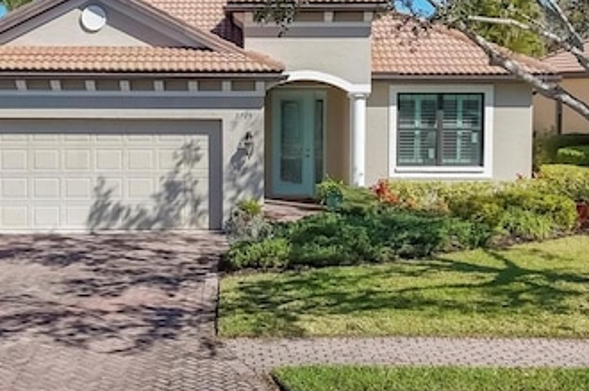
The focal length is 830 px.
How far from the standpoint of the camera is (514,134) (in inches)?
774

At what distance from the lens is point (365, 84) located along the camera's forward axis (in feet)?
60.4

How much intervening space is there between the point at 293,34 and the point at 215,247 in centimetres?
614

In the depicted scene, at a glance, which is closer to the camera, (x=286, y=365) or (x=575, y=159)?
(x=286, y=365)

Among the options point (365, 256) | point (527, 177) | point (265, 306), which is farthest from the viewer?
point (527, 177)

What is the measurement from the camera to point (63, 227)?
1559cm

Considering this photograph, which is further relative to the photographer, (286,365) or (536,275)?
(536,275)

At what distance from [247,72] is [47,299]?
6.15m

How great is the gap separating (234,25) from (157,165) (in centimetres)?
552

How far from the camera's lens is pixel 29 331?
9234mm

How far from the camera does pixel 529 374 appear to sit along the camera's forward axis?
7617mm

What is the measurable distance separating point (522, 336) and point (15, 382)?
5190mm

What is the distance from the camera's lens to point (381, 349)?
857 centimetres

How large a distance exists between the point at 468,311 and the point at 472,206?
6229mm

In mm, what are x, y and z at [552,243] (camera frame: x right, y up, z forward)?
(4424, -817, 14678)

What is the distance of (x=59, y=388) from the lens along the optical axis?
7378 millimetres

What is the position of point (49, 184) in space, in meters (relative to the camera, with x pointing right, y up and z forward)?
(-4.65, 0.20, 15.50)

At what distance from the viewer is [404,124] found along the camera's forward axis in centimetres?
1958

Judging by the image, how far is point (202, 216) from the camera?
51.8ft

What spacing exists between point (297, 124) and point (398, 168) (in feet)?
8.60

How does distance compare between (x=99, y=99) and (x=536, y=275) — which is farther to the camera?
(x=99, y=99)

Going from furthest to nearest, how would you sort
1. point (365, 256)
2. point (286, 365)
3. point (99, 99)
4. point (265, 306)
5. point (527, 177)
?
1. point (527, 177)
2. point (99, 99)
3. point (365, 256)
4. point (265, 306)
5. point (286, 365)

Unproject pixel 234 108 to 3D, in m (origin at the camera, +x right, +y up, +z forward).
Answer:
(-1.12, 1.64, 15.47)
